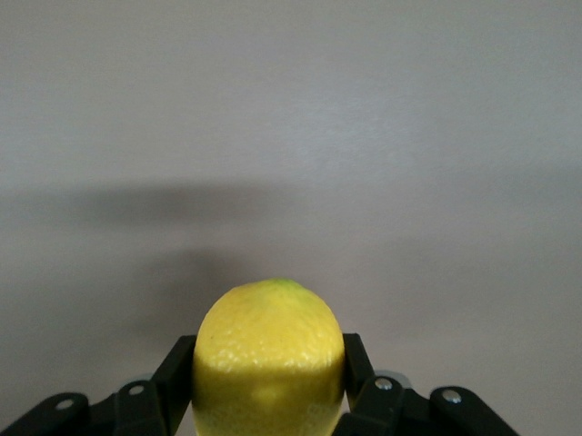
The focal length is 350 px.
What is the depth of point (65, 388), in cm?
26.9
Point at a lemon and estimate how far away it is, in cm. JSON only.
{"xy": [267, 365], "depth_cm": 11.6}
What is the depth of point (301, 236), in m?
0.272
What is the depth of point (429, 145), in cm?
26.9
